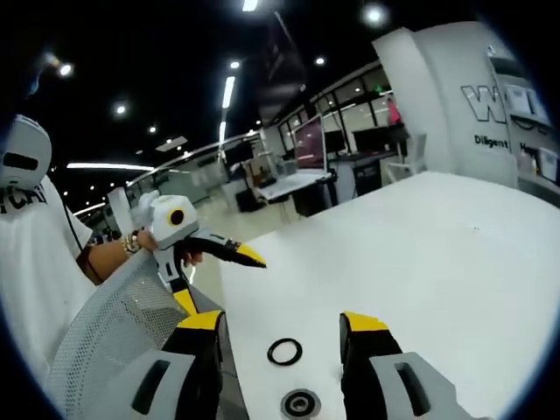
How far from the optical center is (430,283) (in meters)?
0.23

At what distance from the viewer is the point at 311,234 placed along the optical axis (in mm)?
524

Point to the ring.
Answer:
[284, 353]

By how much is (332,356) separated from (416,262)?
9.48 inches

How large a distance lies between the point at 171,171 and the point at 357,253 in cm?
490.4

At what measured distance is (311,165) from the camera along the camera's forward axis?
2.513 feet

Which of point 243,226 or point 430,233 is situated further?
point 243,226

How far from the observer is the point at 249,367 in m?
0.19

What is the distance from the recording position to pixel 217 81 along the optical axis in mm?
2264

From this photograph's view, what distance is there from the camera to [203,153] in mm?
4174

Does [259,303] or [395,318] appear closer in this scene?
[395,318]

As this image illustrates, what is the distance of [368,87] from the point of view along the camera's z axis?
242.8 cm

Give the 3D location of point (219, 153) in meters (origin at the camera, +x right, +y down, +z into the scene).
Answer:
(-1.594, -1.736, 4.251)

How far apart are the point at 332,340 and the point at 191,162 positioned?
4.89m

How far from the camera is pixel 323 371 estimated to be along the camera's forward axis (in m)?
0.17

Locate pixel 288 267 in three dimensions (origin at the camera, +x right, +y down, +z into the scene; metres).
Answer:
(0.013, 0.100, 0.405)

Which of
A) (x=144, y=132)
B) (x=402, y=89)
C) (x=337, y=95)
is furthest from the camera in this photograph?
(x=337, y=95)

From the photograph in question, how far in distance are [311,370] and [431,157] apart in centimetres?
211.8
